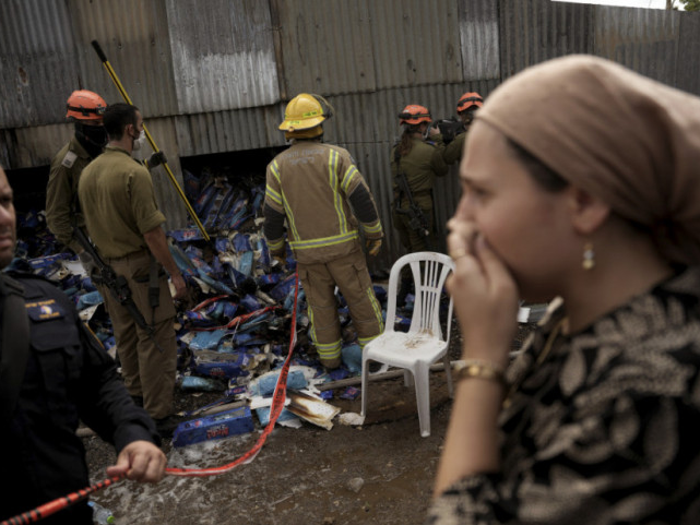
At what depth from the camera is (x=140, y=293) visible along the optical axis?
4.27 metres

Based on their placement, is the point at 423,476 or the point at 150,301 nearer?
the point at 423,476

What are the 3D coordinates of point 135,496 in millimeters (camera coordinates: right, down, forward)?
(-1496, 1634, 3628)

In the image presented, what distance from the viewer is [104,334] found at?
5.83 m

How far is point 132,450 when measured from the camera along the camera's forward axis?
172 cm

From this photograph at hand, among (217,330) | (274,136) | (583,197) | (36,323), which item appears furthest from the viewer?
(274,136)

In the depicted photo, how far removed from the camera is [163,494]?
3607mm

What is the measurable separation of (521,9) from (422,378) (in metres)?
5.57

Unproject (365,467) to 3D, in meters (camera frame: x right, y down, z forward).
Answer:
(0.11, 1.49, 3.73)

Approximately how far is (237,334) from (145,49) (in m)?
3.77

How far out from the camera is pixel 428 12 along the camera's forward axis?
676cm

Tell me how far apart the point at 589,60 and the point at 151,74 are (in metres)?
6.69

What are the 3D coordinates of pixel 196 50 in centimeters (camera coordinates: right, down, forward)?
(-192, -265, 647)

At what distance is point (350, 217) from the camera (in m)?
4.90

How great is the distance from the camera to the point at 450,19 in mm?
6800

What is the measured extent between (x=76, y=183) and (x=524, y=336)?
185 inches

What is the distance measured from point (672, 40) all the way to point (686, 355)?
860 centimetres

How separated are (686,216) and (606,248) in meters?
0.13

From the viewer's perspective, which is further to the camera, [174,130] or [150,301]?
[174,130]

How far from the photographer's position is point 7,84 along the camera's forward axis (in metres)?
6.37

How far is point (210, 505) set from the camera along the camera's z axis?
3467 mm

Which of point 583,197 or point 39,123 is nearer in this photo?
point 583,197

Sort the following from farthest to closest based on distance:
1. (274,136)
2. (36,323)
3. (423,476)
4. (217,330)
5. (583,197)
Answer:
(274,136)
(217,330)
(423,476)
(36,323)
(583,197)
